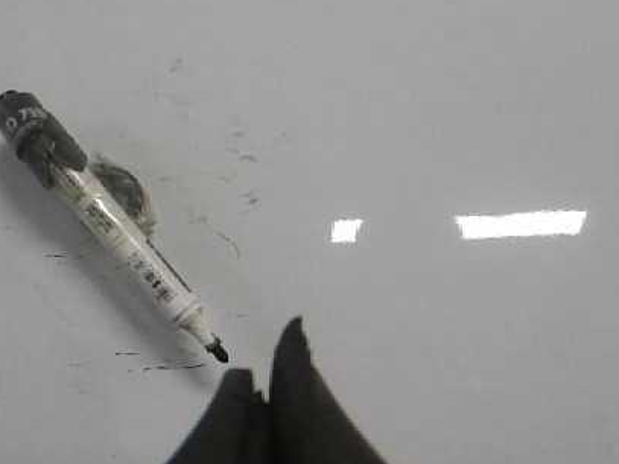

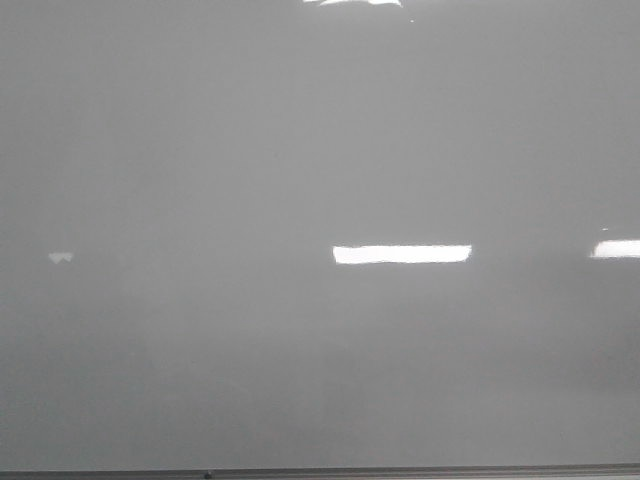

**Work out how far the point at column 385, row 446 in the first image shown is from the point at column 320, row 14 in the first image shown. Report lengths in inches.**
7.3

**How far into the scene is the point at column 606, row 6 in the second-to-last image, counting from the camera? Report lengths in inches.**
13.1

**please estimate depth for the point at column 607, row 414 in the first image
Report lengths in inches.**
12.5

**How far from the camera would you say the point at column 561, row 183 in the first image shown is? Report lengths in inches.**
12.8

